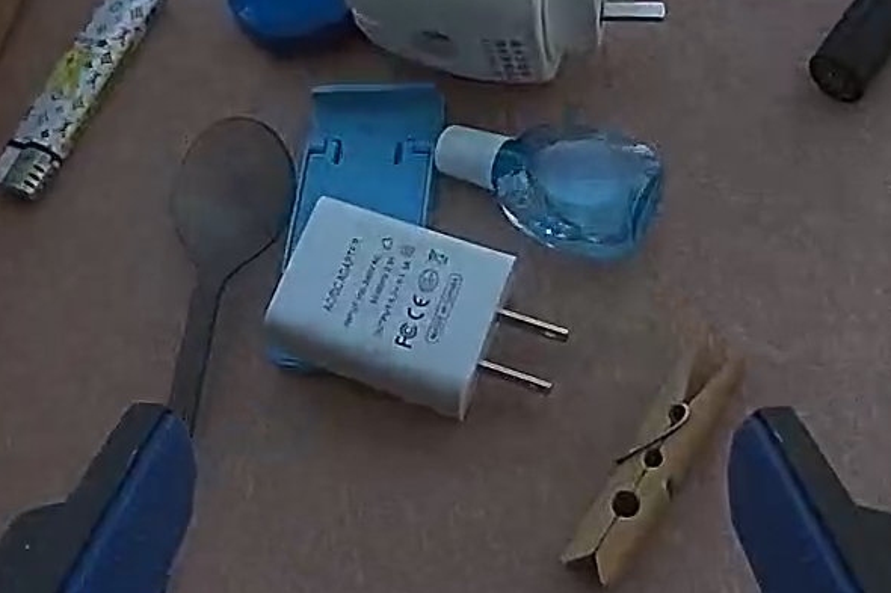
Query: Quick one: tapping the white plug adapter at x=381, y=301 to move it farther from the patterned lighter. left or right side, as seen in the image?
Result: Left.
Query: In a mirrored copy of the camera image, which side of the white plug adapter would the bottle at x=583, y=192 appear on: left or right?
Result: Left.
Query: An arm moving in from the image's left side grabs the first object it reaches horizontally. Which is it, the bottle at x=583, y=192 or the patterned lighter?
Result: The patterned lighter.
